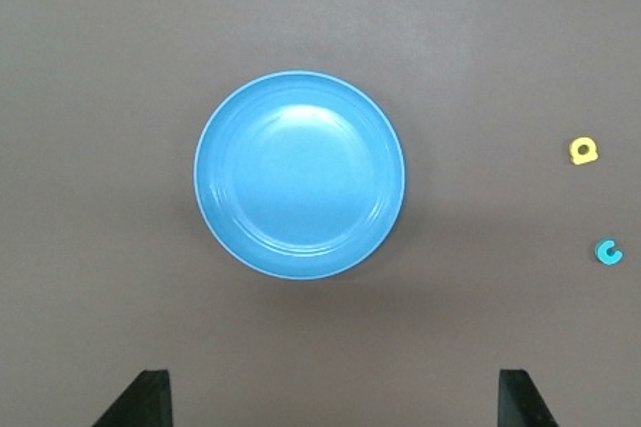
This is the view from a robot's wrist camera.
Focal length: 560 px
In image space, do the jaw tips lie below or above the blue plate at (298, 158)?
below
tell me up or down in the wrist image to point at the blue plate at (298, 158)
up
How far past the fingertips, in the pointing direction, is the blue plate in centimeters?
37.8
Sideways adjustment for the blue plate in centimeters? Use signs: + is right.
-6.0
